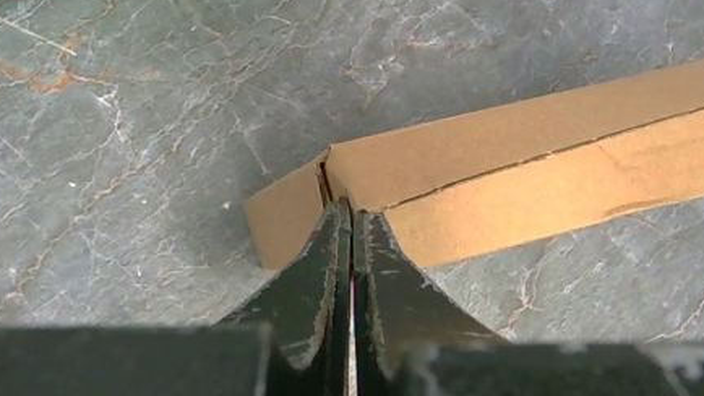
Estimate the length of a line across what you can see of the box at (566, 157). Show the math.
Actual span ~ 3.7 cm
Opposite edges: (552, 95), (582, 226)
Span in the image = sqrt((582 - 552)**2 + (226 - 95)**2) = 134 px
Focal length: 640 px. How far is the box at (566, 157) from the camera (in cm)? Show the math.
Distance from the camera = focal length * actual span / span in the image = 640 * 3.7 / 134 = 17.7 cm
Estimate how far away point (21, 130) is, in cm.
26.1
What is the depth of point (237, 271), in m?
0.270
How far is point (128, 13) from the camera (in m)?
0.286
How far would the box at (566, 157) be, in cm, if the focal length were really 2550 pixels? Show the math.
Distance from the camera = focal length * actual span / span in the image = 2550 * 3.7 / 134 = 70.4 cm
